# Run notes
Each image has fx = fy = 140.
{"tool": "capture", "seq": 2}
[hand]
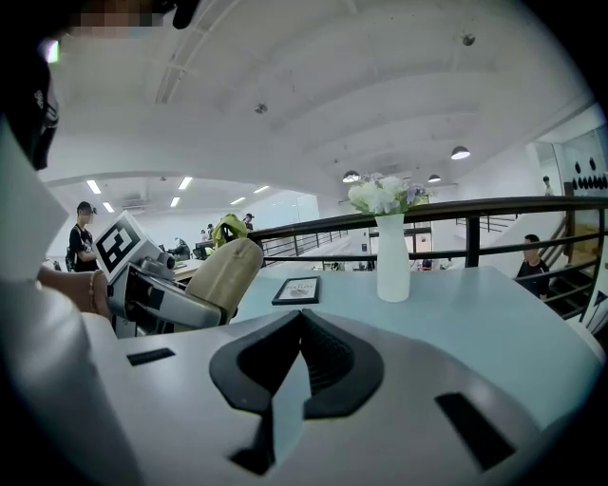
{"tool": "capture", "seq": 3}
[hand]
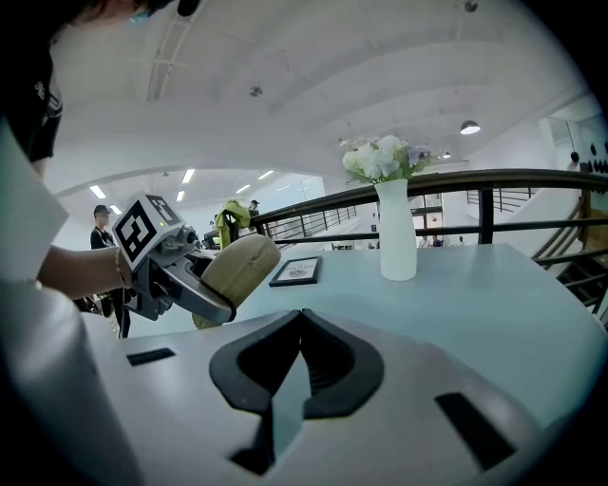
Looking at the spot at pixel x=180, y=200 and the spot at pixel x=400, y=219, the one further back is the spot at pixel x=180, y=200.
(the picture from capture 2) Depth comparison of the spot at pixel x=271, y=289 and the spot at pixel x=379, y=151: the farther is the spot at pixel x=379, y=151.
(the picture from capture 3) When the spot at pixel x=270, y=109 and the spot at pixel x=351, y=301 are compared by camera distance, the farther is the spot at pixel x=270, y=109.
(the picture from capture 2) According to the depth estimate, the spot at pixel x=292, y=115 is 3.07 m from the camera.
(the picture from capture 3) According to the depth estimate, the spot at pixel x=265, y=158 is 3.31 m from the camera.
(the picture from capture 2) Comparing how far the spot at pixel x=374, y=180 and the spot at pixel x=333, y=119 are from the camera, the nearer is the spot at pixel x=374, y=180.
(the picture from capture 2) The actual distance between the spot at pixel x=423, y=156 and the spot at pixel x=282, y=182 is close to 5.37 m.
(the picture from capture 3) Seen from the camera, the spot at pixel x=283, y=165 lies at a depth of 3.79 m.
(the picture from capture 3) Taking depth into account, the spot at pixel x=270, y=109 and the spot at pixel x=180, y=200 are 4.77 m apart.
